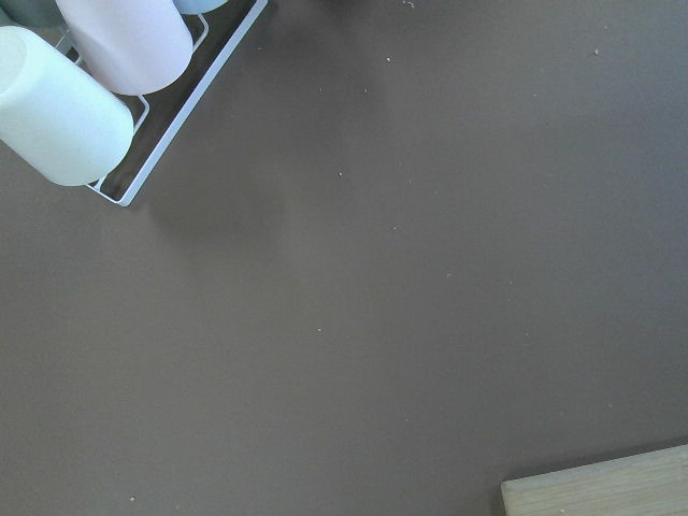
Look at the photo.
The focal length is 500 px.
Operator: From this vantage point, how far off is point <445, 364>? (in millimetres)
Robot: roughly 411 millimetres
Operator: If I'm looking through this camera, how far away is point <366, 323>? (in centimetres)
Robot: roughly 41.6 centimetres
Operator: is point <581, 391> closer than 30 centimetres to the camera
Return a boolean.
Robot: false
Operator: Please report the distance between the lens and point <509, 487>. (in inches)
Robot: roughly 15.5 inches
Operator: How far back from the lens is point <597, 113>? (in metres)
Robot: roughly 0.429 metres
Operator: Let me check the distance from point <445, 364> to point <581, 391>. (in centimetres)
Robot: roughly 11.1 centimetres
